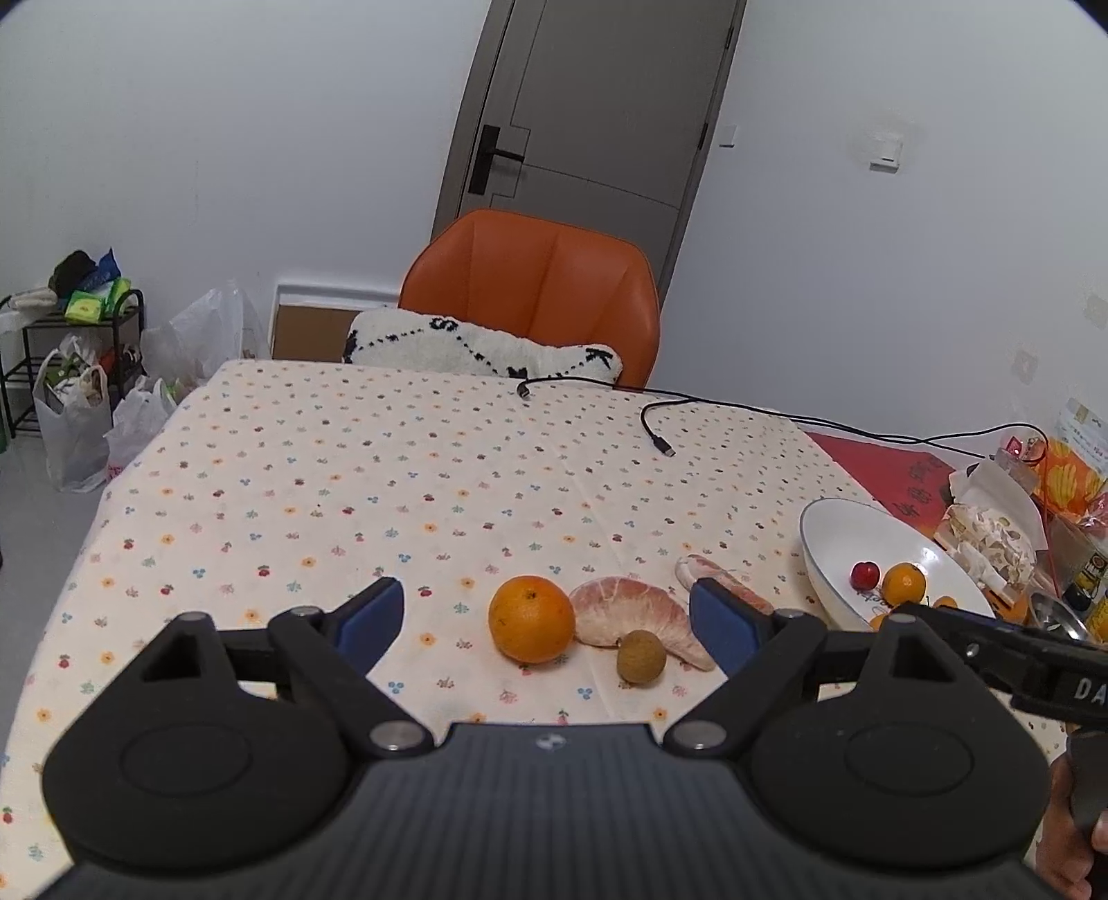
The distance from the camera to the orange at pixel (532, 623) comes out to 22.6 centimetres.
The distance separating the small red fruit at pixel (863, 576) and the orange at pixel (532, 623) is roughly 27.1 centimetres.
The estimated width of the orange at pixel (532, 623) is 4.0 centimetres.
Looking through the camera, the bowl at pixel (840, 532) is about 38.4 centimetres away.
